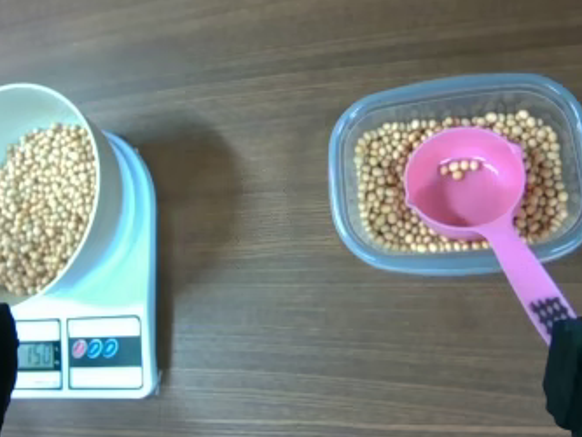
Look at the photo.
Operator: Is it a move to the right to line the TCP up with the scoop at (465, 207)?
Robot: yes
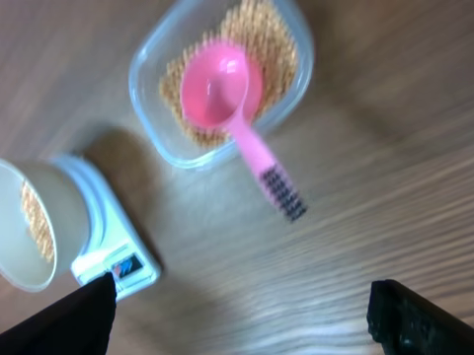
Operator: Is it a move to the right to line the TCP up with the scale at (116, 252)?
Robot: no
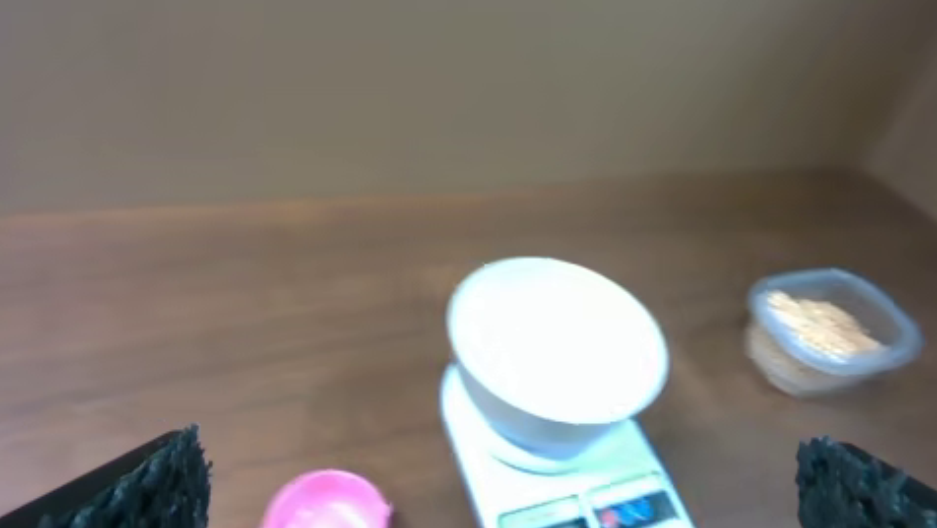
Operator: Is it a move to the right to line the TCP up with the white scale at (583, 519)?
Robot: yes
